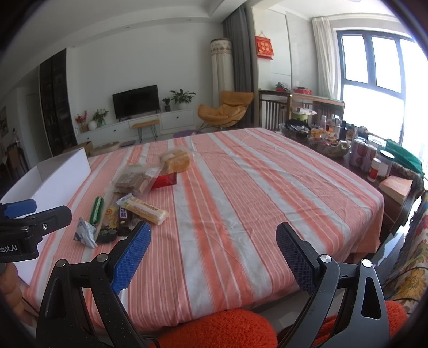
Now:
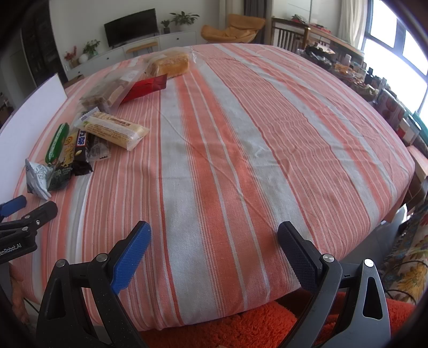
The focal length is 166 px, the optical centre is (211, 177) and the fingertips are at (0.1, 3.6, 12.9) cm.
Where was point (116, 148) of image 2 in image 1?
[148, 223]
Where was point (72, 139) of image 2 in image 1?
[112, 211]
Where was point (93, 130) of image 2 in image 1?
[132, 209]
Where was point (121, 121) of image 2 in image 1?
[151, 206]
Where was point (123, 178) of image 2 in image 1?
[155, 240]
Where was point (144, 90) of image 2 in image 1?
[161, 184]
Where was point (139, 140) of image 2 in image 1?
[164, 219]
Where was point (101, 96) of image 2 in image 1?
[133, 185]
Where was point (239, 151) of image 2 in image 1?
[222, 226]
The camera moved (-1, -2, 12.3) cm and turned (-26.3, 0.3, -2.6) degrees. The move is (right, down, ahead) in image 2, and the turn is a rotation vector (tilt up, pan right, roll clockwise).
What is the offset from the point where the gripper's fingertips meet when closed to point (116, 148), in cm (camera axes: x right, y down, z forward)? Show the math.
In image 1: (148, 223)
Lens distortion: too large to triangulate
Depth ≈ 16.6 cm
Right of the camera ≈ -10.9 cm
Down from the camera ≈ -3.2 cm
Offset = (right, down, depth) - fingertips = (-10.9, -3.2, 16.6) - (0.1, 3.6, 12.9) = (-11.0, -6.8, 3.7) cm
If I closed now, would that point be between the fingertips? no
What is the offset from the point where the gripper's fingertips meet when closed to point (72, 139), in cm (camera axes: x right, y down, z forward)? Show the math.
In image 1: (112, 211)
Lens distortion: too large to triangulate
Depth ≈ 16.5 cm
Right of the camera ≈ -19.3 cm
Down from the camera ≈ -5.3 cm
Offset = (right, down, depth) - fingertips = (-19.3, -5.3, 16.5) - (0.1, 3.6, 12.9) = (-19.4, -8.9, 3.6) cm
If I closed now, would that point be between the fingertips? no
